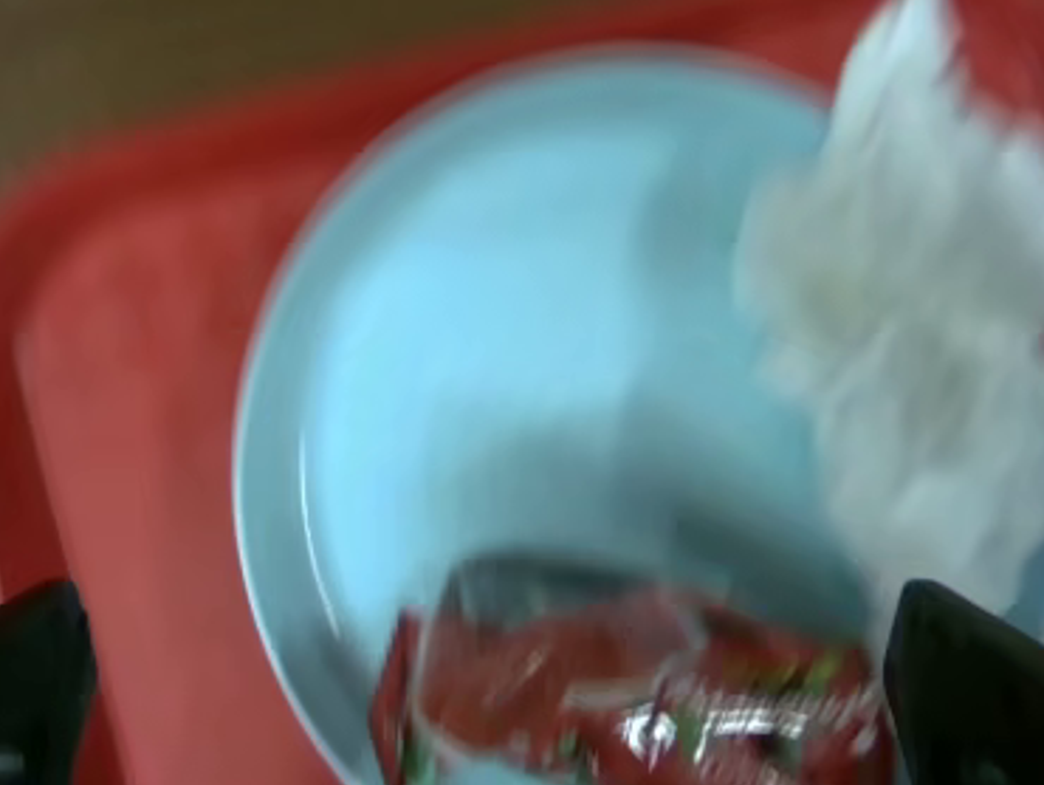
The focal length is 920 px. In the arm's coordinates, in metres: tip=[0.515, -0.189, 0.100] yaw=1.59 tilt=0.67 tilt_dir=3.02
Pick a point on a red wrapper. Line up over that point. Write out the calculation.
Red wrapper: at (639, 696)
Spot straight below the gripper: (439, 557)
Gap right in the picture ≈ 0.033 m
Gap up in the picture ≈ -0.021 m
Picture right, in the arm's axes = (cos(yaw), sin(yaw)) = (cos(1.59), sin(1.59)) = (-0.019, 1.000)
Picture up, in the arm's axes = (-sin(yaw), cos(yaw)) = (-1.000, -0.019)
Move = gap right × picture right + gap up × picture up = 0.033 × (-0.019, 1.000) + (-0.021) × (-1.000, -0.019) = (0.020, 0.033) m
New position = tip + move = (0.515, -0.189) + (0.020, 0.033) = (0.535, -0.156) m
Distance to move = √(0.020² + 0.033²) = 0.039 m
Lined up already (within 0.02 m)? 0.039 ≥ 0.02, so no
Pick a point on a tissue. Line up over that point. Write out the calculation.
Tissue: at (943, 244)
Spot straight below the gripper: (439, 557)
Gap right in the picture ≈ 0.097 m
Gap up in the picture ≈ 0.063 m
Picture right, in the arm's axes = (cos(yaw), sin(yaw)) = (cos(1.59), sin(1.59)) = (-0.019, 1.000)
Picture up, in the arm's axes = (-sin(yaw), cos(yaw)) = (-1.000, -0.019)
Move = gap right × picture right + gap up × picture up = 0.097 × (-0.019, 1.000) + 0.063 × (-1.000, -0.019) = (-0.065, 0.096) m
New position = tip + move = (0.515, -0.189) + (-0.065, 0.096) = (0.450, -0.093) m
Distance to move = √((-0.065)² + 0.096²) = 0.116 m
Lined up already (within 0.02 m)? 0.116 ≥ 0.02, so no
